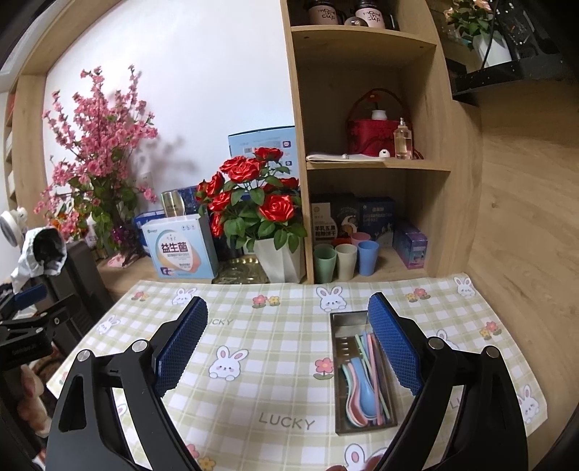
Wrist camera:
which one is more distant the checked bunny mat at pixel (274, 380) or the pastel spoons at pixel (363, 392)
Reply in plain English.
The checked bunny mat is further away.
Along the viewing direction, how far away is the pastel chopsticks at pixel (372, 362)? No need to be exact. Reply in plain English.
Maybe 36 cm.
How far is pixel (393, 177) away from pixel (424, 286)? No need to be exact. Reply in plain English.
Straight line: 47 cm.
Can you tell if the metal utensil tray at pixel (344, 347) is closer to the camera than pixel (296, 403)?
No
How far does pixel (393, 177) lie from the point of view of this shot? No need to be exact. Reply in plain English.
Approximately 82 cm.
Estimate the depth separation of pixel (291, 270) relative to pixel (304, 375). No need to be exact. Reply in plain English.
Pixel (291, 270) is farther by 29 cm.
Of the two, pixel (282, 400) and pixel (424, 286), which one is farther back? Reply in plain English.
Pixel (424, 286) is further away.
